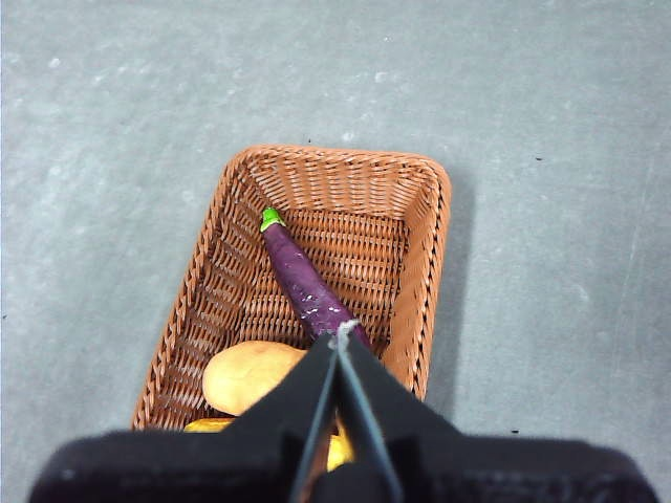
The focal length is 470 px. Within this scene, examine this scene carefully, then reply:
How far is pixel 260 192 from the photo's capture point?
1.389 ft

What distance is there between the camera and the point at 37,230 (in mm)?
484

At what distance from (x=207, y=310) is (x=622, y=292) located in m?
0.329

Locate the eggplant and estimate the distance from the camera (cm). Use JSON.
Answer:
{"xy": [302, 281], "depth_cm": 36.4}

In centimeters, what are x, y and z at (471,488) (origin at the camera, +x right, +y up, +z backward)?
(1.4, -2.7, -5.3)

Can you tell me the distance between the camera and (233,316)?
0.397 meters

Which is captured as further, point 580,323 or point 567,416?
point 580,323

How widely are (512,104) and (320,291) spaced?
281 mm

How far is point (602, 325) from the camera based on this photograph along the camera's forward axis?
1.212 ft

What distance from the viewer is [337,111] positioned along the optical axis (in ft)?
1.643

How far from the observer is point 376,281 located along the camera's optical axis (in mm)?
402

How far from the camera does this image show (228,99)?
0.529 metres

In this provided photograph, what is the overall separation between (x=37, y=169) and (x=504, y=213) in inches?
19.41

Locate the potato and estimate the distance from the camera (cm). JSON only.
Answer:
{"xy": [253, 375], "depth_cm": 31.4}

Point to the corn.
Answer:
(338, 452)

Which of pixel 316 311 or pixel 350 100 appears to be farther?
pixel 350 100

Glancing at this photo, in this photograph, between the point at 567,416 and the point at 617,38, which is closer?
the point at 567,416

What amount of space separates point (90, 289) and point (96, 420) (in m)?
0.121

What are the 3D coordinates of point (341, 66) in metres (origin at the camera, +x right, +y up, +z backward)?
(-0.003, 0.205, -0.528)

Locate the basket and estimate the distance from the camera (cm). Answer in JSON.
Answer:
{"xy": [429, 263], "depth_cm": 35.0}

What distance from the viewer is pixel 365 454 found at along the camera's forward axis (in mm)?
88
